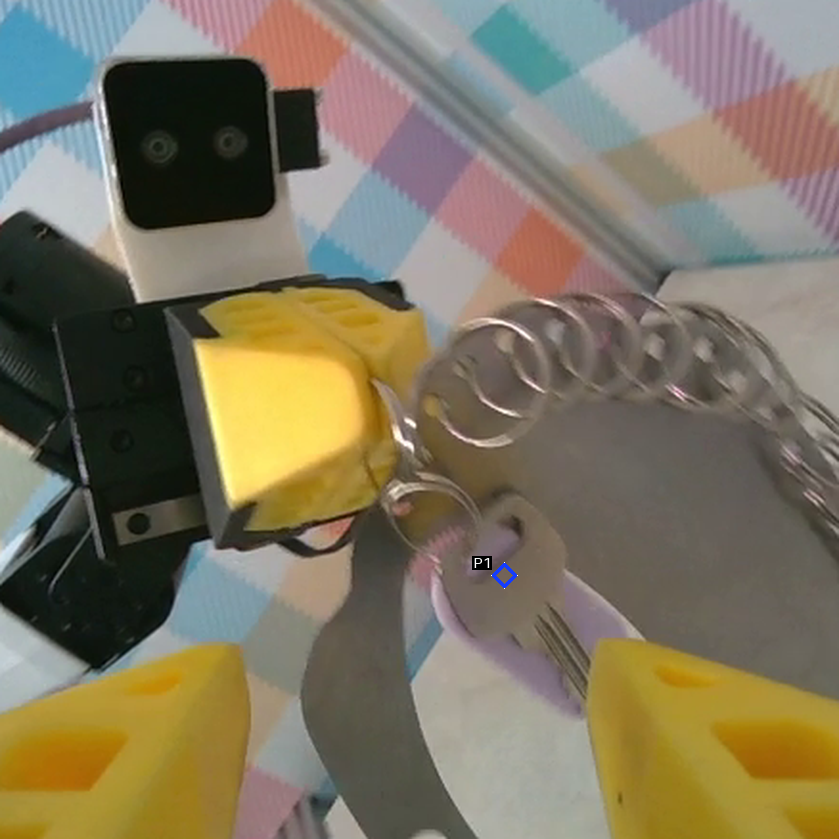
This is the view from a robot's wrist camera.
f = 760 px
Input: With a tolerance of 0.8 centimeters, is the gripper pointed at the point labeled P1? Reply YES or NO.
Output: NO
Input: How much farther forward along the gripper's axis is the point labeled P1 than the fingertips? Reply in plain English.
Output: I'd say 3.6 centimeters.
